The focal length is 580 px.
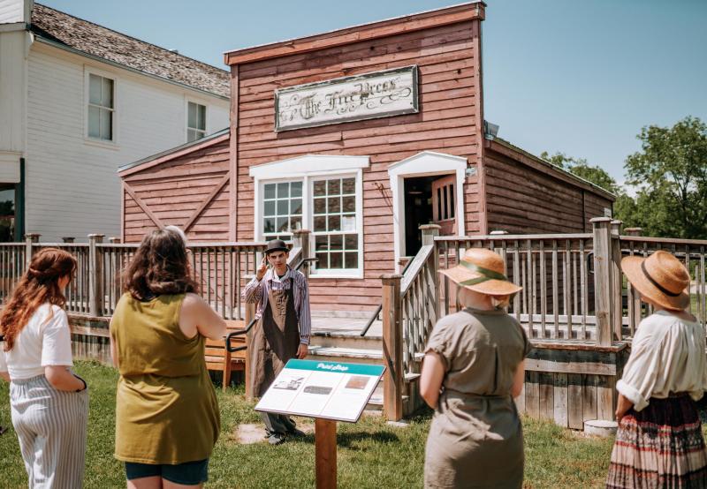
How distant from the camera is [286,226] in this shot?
10.7 meters

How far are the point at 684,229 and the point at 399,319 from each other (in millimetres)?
45661

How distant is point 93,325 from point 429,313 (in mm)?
5856

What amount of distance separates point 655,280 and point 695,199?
165 ft

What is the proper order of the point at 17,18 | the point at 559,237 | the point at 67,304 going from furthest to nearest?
the point at 17,18, the point at 67,304, the point at 559,237

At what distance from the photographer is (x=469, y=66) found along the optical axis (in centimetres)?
910

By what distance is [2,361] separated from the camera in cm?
337

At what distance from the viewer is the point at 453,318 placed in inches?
102

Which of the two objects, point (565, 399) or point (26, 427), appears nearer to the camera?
point (26, 427)

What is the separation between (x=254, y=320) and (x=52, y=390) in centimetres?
270

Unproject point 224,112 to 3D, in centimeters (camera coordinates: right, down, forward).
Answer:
(-417, -426, 1878)

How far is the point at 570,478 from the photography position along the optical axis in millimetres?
4668

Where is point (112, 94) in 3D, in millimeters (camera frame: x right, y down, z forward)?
(-6669, -4148, 16141)

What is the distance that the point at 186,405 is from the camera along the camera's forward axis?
267 cm

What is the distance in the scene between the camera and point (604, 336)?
5.96 meters

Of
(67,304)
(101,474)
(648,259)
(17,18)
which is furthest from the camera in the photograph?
(17,18)

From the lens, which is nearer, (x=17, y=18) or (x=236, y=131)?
(x=236, y=131)

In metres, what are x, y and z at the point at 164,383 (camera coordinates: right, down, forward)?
(-0.87, 0.64, 2.67)

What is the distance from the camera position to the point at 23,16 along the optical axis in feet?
46.7

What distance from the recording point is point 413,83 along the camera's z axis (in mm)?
9531

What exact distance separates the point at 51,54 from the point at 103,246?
785 centimetres

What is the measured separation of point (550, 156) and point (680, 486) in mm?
62822

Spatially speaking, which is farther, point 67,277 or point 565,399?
point 565,399
